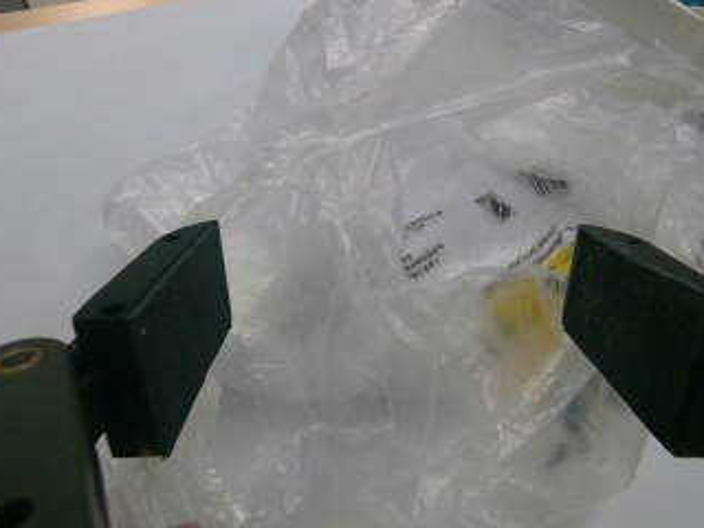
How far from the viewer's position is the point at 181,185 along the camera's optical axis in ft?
0.780

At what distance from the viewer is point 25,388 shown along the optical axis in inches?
2.53

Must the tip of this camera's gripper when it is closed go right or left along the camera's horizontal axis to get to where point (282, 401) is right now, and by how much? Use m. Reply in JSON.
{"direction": "left", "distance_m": 0.037}

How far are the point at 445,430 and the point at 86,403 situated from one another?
0.160m

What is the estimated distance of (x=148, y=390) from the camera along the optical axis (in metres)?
0.075

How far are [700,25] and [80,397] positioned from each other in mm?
375

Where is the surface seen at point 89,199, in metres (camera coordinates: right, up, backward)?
(-0.140, 0.035, -0.257)

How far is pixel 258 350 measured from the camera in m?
0.202

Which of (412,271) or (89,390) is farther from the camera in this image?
(412,271)

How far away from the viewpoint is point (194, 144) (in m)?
0.285

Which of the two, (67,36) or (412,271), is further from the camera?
(67,36)

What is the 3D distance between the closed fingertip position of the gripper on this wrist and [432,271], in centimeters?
13.3

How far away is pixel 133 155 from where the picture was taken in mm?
278

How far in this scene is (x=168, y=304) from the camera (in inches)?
3.21

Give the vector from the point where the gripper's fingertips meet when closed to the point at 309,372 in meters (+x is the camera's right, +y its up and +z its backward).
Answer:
(-0.026, -0.050, -0.094)

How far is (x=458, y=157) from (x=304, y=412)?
0.165 metres

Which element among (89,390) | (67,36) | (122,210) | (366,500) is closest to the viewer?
(89,390)

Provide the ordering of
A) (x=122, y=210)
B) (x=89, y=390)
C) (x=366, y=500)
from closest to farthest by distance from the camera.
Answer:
(x=89, y=390) < (x=366, y=500) < (x=122, y=210)

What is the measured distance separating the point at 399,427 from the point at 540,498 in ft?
0.208

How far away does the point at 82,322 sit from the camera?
0.071 meters

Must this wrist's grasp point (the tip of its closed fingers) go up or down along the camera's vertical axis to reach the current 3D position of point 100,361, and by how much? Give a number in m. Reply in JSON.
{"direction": "down", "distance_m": 0.019}

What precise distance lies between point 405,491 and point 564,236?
0.148m

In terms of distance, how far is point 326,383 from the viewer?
20.1 cm

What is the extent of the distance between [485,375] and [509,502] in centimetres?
5.1

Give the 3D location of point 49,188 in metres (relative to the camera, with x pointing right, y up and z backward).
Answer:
(-0.161, 0.041, -0.257)

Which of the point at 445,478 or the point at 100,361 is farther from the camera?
the point at 445,478

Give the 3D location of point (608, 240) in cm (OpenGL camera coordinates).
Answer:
(5.2, 0.5, -9.6)
